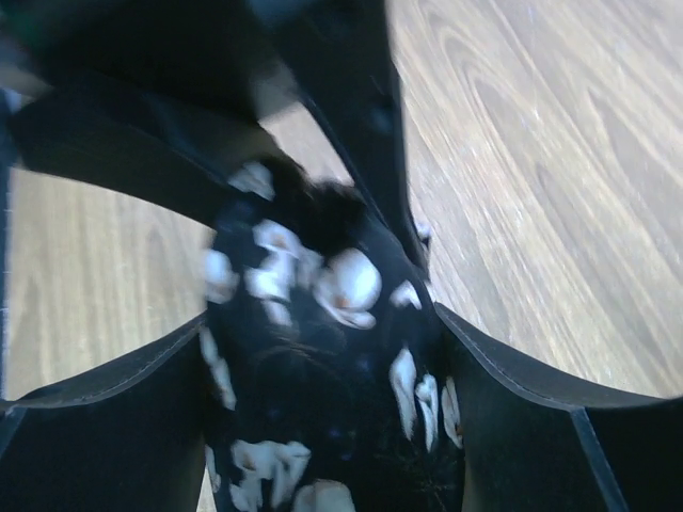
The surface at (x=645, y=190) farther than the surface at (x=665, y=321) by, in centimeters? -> about 3.8 centimeters
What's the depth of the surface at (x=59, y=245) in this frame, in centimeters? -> about 31.1 centimeters
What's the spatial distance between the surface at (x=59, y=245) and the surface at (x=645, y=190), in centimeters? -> about 42.8 centimeters
